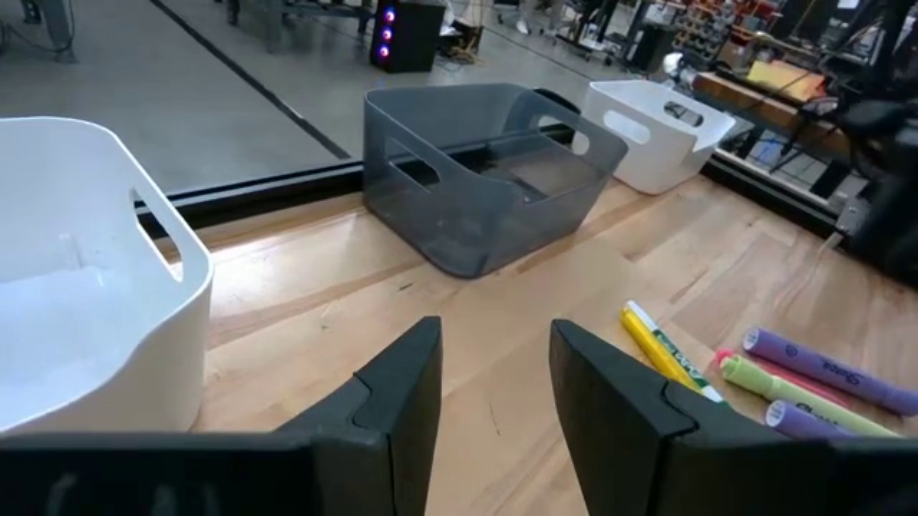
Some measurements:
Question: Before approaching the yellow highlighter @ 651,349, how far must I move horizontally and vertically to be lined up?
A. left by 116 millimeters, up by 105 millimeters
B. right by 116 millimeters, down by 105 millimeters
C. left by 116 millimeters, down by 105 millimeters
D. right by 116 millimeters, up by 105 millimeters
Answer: B

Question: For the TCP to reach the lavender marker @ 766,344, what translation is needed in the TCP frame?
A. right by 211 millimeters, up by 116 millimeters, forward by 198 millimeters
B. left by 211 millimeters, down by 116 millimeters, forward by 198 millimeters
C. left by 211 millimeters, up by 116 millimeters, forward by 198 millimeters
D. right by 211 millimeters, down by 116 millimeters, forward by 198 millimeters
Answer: D

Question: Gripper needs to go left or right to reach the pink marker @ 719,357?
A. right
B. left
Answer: A

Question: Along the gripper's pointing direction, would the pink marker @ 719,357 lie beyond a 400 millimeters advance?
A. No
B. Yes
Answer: A

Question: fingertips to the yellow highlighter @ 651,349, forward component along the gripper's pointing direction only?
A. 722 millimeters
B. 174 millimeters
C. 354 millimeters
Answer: B

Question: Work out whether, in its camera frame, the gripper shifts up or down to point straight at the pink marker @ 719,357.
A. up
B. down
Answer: B

